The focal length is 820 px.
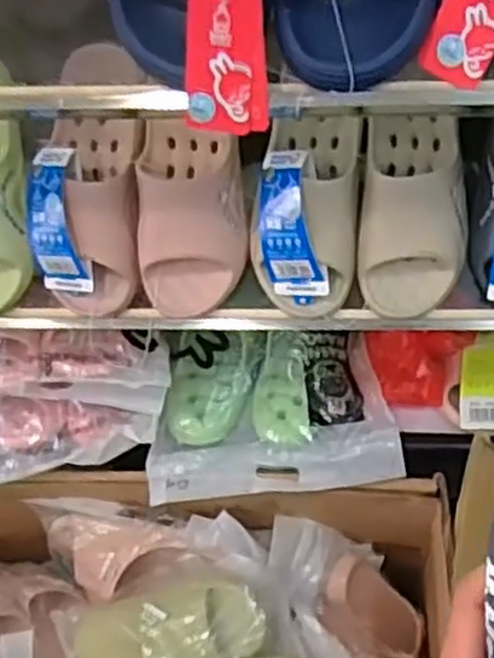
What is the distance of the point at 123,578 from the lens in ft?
3.441

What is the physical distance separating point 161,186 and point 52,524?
543mm

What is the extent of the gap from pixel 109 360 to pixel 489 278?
0.427m

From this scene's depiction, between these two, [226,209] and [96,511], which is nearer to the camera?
[226,209]

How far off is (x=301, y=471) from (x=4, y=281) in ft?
1.281

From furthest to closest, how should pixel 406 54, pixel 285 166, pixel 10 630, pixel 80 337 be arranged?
1. pixel 10 630
2. pixel 80 337
3. pixel 285 166
4. pixel 406 54

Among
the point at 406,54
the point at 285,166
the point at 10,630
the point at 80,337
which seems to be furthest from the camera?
the point at 10,630

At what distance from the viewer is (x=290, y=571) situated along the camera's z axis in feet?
3.442

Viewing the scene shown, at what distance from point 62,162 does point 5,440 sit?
0.386 m

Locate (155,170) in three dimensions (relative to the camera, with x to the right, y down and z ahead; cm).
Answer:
(-8.7, -14.9, 82.9)

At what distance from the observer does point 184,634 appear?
0.934 meters

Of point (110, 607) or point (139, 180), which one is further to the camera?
point (110, 607)

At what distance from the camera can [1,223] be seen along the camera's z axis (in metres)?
0.837

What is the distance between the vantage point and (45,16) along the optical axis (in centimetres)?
103.8

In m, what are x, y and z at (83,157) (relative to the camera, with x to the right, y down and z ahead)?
(-0.157, -0.163, 0.846)

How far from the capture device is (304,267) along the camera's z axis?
78.0 centimetres

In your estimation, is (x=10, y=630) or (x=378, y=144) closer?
(x=378, y=144)

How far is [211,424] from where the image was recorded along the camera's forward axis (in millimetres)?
1003

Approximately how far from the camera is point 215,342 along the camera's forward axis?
101.4 centimetres

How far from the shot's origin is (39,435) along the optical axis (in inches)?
39.67

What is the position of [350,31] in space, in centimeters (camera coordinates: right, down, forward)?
(7.0, -19.5, 57.2)

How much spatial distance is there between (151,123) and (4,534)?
0.643m

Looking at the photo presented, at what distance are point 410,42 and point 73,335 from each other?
1.697 ft
